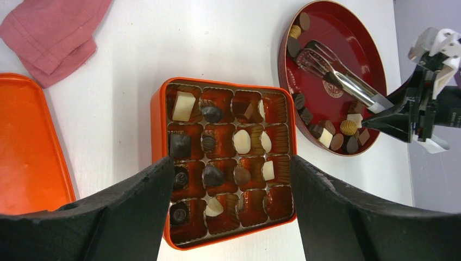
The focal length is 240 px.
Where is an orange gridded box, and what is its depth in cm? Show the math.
Position in the image: (256, 202)
Edge pixels: (221, 82), (227, 239)
Span in the image = sqrt((227 - 221)**2 + (239 - 82)**2) = 157 px
Real span ~ 18.3 cm
Distance from the camera = focal length * real span / span in the image = 240 * 18.3 / 157 = 28.0 cm
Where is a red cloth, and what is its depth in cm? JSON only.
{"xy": [48, 26], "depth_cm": 21.7}
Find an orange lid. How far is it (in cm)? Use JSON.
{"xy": [36, 184], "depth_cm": 22.5}
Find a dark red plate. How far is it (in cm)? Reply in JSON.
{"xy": [336, 29], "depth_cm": 49.1}
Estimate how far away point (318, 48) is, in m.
0.382
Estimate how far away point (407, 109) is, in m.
0.325
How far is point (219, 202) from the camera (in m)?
0.294
